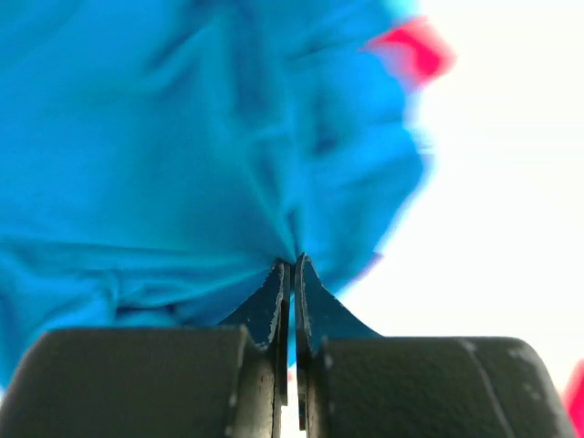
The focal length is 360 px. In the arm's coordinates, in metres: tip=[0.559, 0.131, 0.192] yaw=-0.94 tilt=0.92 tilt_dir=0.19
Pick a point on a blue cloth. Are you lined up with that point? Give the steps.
Blue cloth: at (189, 143)
Where the gripper would land if lowered vertically: (252, 250)
Error right in the picture ~ -0.028 m
Error up in the picture ~ 0.054 m
Picture right, in the arm's axes = (cos(yaw), sin(yaw)) = (cos(-0.94), sin(-0.94)) = (0.590, -0.808)
Picture up, in the arm's axes = (-sin(yaw), cos(yaw)) = (0.808, 0.590)
Move = error right * picture right + error up * picture up = -0.028 * (0.590, -0.808) + 0.054 * (0.808, 0.590) = (0.027, 0.054) m
Target = tip + move = (0.559, 0.131) + (0.027, 0.054) = (0.586, 0.185) m
Length of the move = sqrt(0.027**2 + 0.054**2) = 0.060 m
Lined up (within 0.02 m)? 0.060 >= 0.02, so no
